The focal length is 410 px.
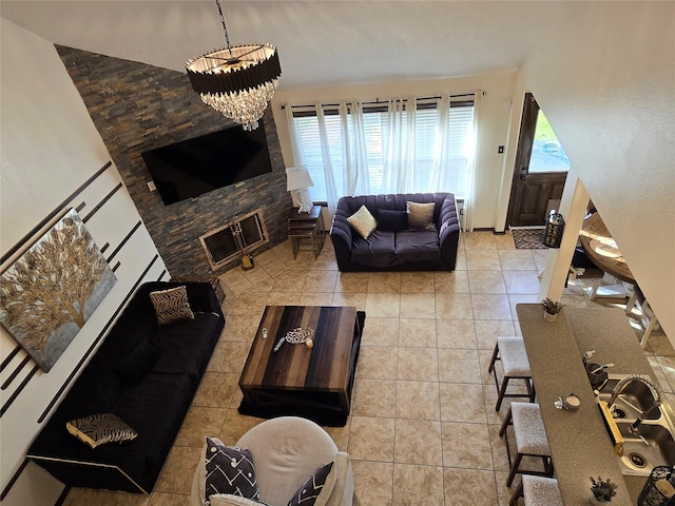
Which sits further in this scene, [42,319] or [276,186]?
[276,186]

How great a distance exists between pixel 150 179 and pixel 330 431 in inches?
140

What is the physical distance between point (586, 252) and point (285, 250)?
4.11m

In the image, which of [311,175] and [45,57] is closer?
[45,57]

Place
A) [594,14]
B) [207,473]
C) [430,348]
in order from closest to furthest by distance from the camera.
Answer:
[594,14] < [207,473] < [430,348]

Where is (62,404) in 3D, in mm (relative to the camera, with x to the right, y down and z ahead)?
(-2508, 1382, 3754)

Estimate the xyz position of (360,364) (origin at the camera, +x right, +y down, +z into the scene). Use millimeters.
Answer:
(252, 1235, 4562)

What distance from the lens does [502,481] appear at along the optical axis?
3.43 meters

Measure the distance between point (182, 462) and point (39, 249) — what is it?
233cm

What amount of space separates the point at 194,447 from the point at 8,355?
1775 mm

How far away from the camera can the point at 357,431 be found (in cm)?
392

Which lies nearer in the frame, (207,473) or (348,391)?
(207,473)

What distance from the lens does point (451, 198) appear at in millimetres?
5902

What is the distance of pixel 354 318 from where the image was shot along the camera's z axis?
4590mm

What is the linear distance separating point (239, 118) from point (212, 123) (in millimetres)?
2859

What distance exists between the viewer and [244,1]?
3.22 metres

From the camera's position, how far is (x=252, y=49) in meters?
2.75

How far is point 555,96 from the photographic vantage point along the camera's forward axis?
3.43 m

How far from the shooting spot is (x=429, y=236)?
582cm

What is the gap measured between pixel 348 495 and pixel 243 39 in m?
3.95

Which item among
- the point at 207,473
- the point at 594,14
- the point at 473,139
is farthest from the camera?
the point at 473,139

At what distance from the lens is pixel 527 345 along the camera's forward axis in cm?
337

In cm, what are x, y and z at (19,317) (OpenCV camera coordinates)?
(-264, 54, 341)
